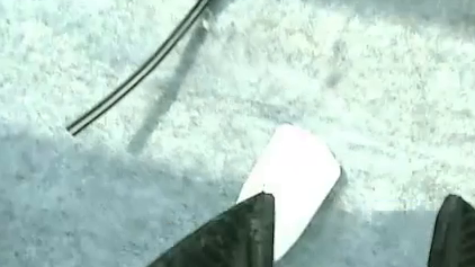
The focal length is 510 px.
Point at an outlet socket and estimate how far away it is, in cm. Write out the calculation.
Pixel: (290, 177)
Edges: (252, 169), (316, 212)
Apparent size = √((316 − 252)² + (212 − 169)²) = 77 px
Actual size ≈ 3.3 cm
Distance from the camera = focal length × actual size / apparent size = 510 × 3.3 / 77 = 21.9 cm
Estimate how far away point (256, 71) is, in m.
0.204
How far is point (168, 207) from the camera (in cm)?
22.1
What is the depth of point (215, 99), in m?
0.208
